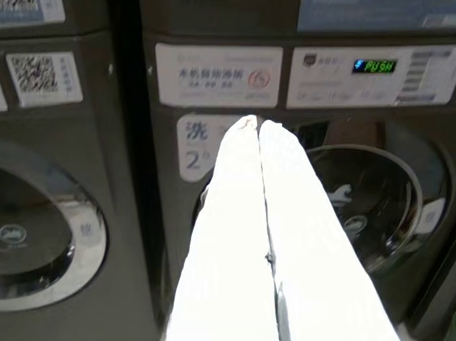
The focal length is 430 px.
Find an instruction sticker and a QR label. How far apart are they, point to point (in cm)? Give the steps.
Instruction sticker: pixel (210, 77), depth: about 69.1 cm
QR label: pixel (44, 71), depth: about 67.6 cm
Gap in the image plane: about 26.0 cm
Depth gap = 69.1 - 67.6 = 1.5 cm
Total distance = sqrt(gap in the image plane^2 + depth gap^2) = sqrt(26.0^2 + 1.5^2) = 26.0 cm
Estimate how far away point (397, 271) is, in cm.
107.8
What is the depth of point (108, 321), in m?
1.17
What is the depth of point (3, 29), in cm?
62.1
